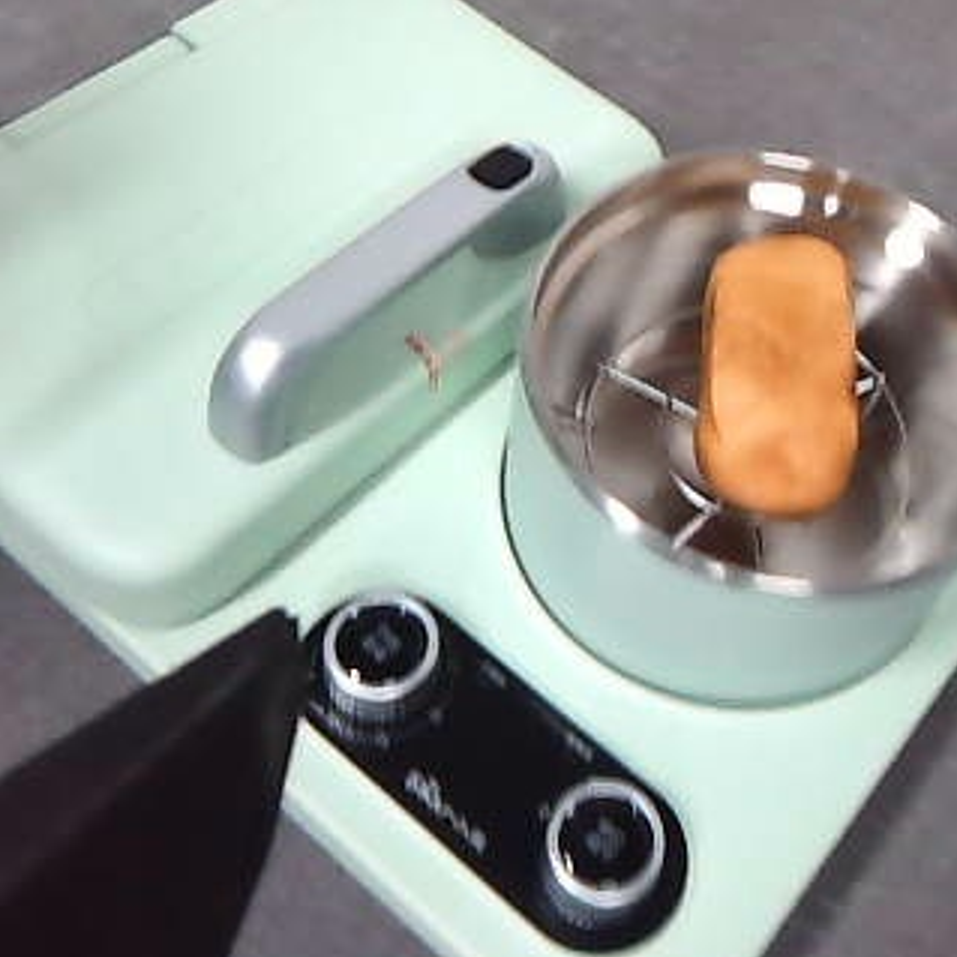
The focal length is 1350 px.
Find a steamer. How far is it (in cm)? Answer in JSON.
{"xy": [721, 616], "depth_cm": 36.9}
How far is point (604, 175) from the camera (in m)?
0.493
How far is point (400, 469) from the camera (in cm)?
44.7
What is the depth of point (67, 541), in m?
0.383
